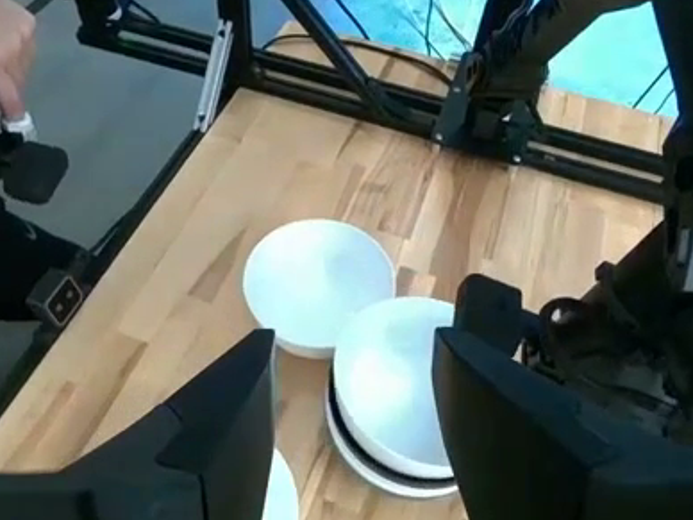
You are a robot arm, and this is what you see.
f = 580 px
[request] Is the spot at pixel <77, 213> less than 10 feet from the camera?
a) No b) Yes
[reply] b)
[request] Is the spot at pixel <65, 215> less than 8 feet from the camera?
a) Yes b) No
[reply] a)
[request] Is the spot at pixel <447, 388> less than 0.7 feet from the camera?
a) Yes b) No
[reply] a)
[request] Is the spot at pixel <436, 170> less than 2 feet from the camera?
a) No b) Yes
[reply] a)
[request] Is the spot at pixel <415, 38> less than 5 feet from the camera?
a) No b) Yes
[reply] a)
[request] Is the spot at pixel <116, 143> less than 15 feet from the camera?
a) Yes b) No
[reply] a)
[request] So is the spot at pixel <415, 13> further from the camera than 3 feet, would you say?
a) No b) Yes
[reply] b)
